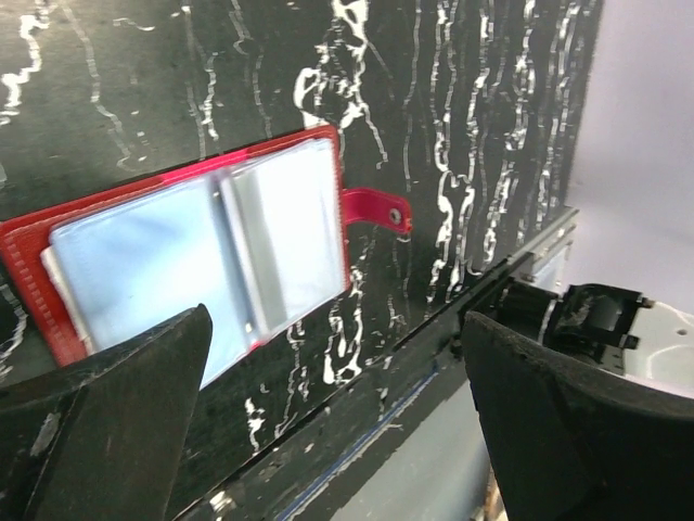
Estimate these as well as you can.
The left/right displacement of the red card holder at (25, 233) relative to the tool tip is 10.2 cm to the left.
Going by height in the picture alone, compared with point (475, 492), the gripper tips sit higher.
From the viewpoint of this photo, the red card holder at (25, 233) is 13.9 cm away.
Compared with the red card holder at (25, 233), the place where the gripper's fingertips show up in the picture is lower.
